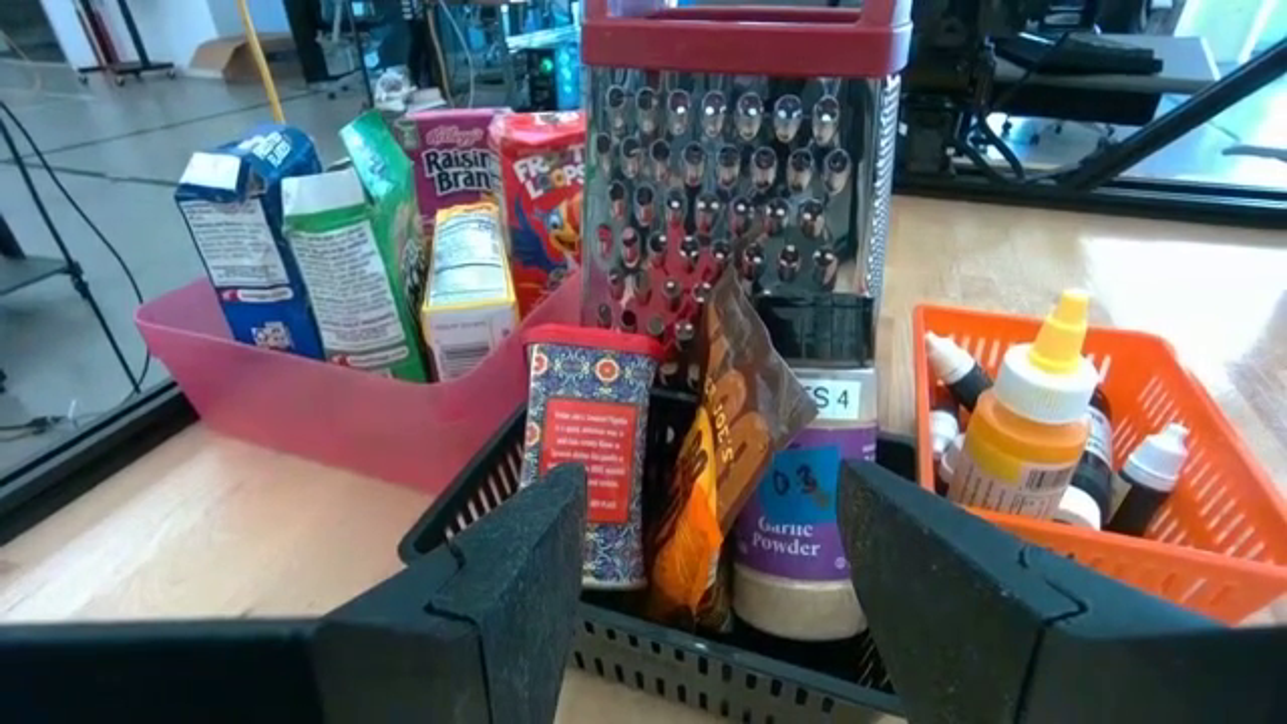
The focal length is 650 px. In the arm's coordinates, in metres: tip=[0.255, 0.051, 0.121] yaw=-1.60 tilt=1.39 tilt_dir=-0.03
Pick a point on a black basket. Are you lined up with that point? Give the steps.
Black basket: pixel (757, 676)
Going straight down, the gripper lands: below the picture
Error right in the picture ≈ 0.020 m
Error up in the picture ≈ 0.025 m
Picture right, in the arm's axes = (cos(yaw), sin(yaw)) = (cos(-1.60), sin(-1.60)) = (-0.029, -1.000)
Picture up, in the arm's axes = (-sin(yaw), cos(yaw)) = (1.000, -0.029)
Move = error right · picture right + error up · picture up = 0.020 · (-0.029, -1.000) + 0.025 · (1.000, -0.029) = (0.024, -0.021) m
Target = tip + move = (0.255, 0.051) + (0.024, -0.021) = (0.279, 0.030) m
Length of the move = √(0.024² + (-0.021)²) = 0.032 m
Lined up (within 0.02 m)? 0.032 ≥ 0.02, so no
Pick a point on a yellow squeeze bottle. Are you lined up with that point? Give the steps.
Yellow squeeze bottle: pixel (1026, 435)
Going straight down, the gripper lands: below the picture
Error right in the picture ≈ 0.111 m
Error up in the picture ≈ 0.081 m
Picture right, in the arm's axes = (cos(yaw), sin(yaw)) = (cos(-1.60), sin(-1.60)) = (-0.029, -1.000)
Picture up, in the arm's axes = (-sin(yaw), cos(yaw)) = (1.000, -0.029)
Move = error right · picture right + error up · picture up = 0.111 · (-0.029, -1.000) + 0.081 · (1.000, -0.029) = (0.078, -0.113) m
Target = tip + move = (0.255, 0.051) + (0.078, -0.113) = (0.333, -0.062) m
Length of the move = √(0.078² + (-0.113)²) = 0.137 m
Lined up (within 0.02 m)? 0.137 ≥ 0.02, so no
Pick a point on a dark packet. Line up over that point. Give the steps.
Dark packet: pixel (757, 409)
Going straight down, the gripper lands: below the picture
Error right in the picture ≈ 0.018 m
Error up in the picture ≈ 0.052 m
Picture right, in the arm's axes = (cos(yaw), sin(yaw)) = (cos(-1.60), sin(-1.60)) = (-0.029, -1.000)
Picture up, in the arm's axes = (-sin(yaw), cos(yaw)) = (1.000, -0.029)
Move = error right · picture right + error up · picture up = 0.018 · (-0.029, -1.000) + 0.052 · (1.000, -0.029) = (0.051, -0.020) m
Target = tip + move = (0.255, 0.051) + (0.051, -0.020) = (0.306, 0.031) m
Length of the move = √(0.051² + (-0.020)²) = 0.055 m
Lined up to begin with (within 0.02 m)? 0.055 ≥ 0.02, so no
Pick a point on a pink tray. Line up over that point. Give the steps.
Pink tray: pixel (399, 431)
Going straight down, the gripper lands: below the picture
Error right in the picture ≈ -0.114 m
Error up in the picture ≈ 0.138 m
Picture right, in the arm's axes = (cos(yaw), sin(yaw)) = (cos(-1.60), sin(-1.60)) = (-0.029, -1.000)
Picture up, in the arm's axes = (-sin(yaw), cos(yaw)) = (1.000, -0.029)
Move = error right · picture right + error up · picture up = -0.114 · (-0.029, -1.000) + 0.138 · (1.000, -0.029) = (0.141, 0.110) m
Target = tip + move = (0.255, 0.051) + (0.141, 0.110) = (0.396, 0.161) m
Length of the move = √(0.141² + 0.110²) = 0.179 m
Lined up to begin with (within 0.02 m)? 0.179 ≥ 0.02, so no
